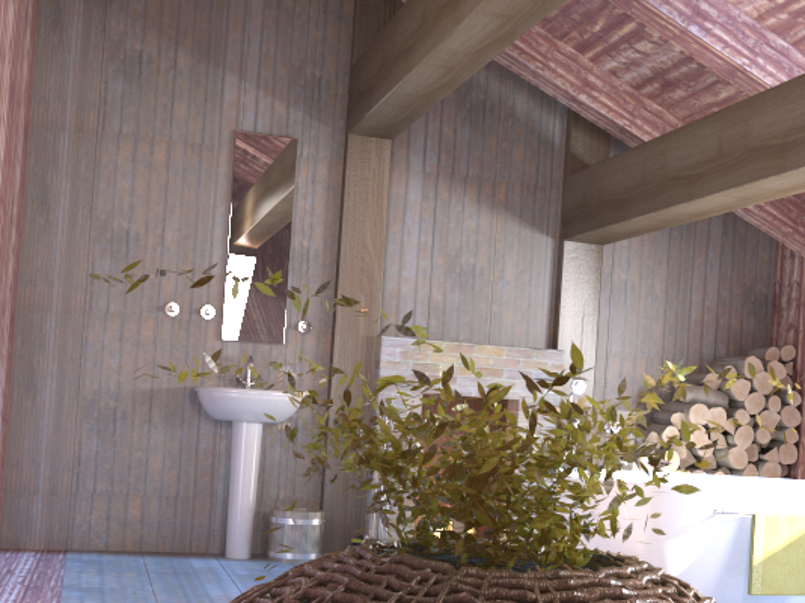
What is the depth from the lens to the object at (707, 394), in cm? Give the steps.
Edges: (684, 398), (730, 402)
Actual span parallel to the image plane ≈ 28.1 cm
Apparent span = sqrt((730 - 684)^2 + (402 - 398)^2) = 46 px
Focal length ≈ 1340 px
Distance from the camera = focal length * actual span / apparent span = 1340 * 28.1 / 46 = 818.6 cm
